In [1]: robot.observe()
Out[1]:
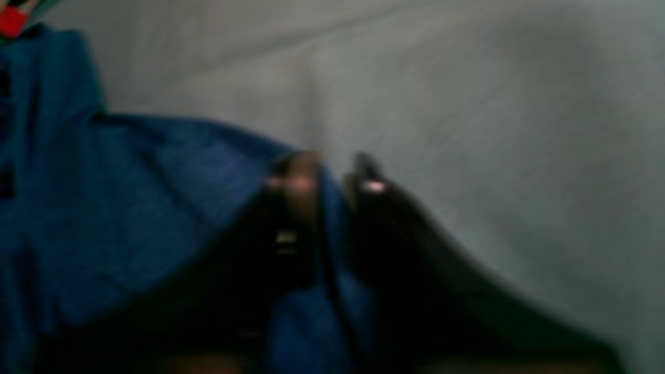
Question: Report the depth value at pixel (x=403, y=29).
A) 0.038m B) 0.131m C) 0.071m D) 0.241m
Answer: B

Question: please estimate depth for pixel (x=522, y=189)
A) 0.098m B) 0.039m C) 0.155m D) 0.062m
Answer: A

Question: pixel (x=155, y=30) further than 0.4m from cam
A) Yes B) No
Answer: B

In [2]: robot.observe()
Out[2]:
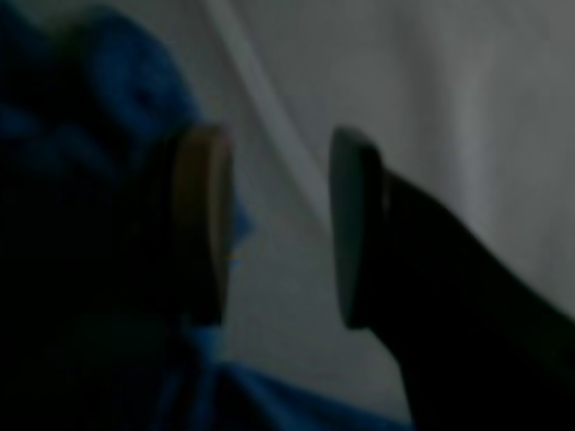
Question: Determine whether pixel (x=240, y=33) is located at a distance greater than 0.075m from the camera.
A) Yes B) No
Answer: A

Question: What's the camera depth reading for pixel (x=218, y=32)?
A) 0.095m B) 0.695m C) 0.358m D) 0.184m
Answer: D

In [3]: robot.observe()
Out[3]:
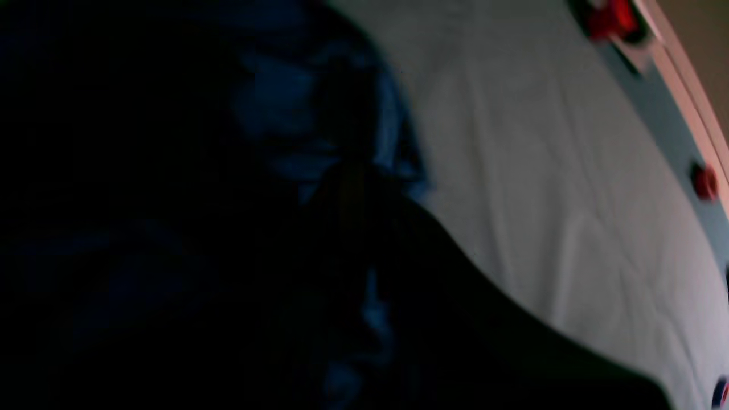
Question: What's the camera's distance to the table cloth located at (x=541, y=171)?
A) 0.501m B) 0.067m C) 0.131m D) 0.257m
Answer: D

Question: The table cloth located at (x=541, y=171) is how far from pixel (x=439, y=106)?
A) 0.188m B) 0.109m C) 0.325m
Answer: B

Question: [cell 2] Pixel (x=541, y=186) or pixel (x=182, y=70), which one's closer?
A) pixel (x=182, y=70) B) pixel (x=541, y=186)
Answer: A

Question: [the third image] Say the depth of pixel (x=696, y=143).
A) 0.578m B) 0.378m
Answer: B

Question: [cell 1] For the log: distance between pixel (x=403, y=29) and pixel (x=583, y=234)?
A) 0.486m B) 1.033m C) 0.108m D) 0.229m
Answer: C

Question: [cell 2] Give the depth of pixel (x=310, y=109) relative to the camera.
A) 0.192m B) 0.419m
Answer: A

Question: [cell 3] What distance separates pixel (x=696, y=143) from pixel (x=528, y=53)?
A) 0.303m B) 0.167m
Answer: A

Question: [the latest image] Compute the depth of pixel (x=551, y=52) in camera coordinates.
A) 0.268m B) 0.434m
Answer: A

